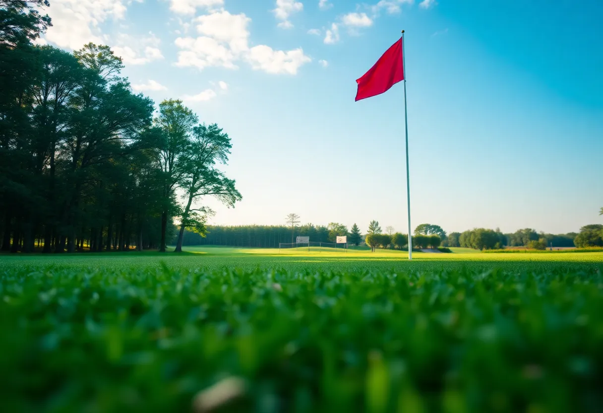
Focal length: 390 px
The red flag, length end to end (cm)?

70 cm

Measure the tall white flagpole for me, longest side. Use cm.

219 cm

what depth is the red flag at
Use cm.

362 cm

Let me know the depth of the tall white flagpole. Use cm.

377 cm

